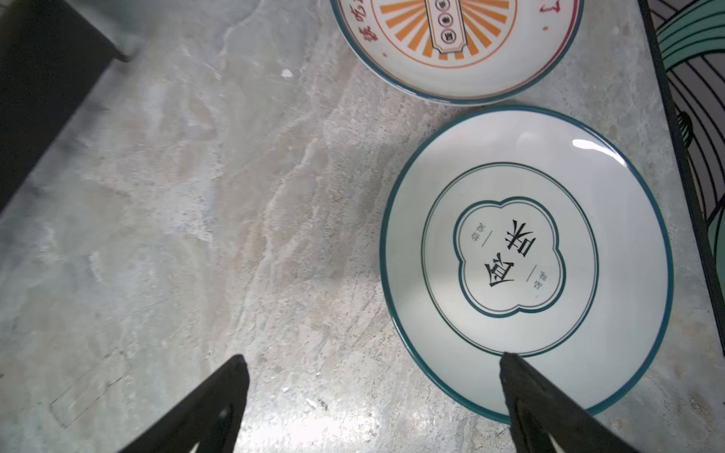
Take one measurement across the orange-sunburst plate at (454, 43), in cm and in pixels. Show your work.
True size ≈ 15.6 cm
Edge pixels: (356, 52), (565, 52)
Size in the image = 565 - 356 = 209 px
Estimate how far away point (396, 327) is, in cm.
16.0
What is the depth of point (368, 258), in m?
0.191
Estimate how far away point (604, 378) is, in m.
0.171
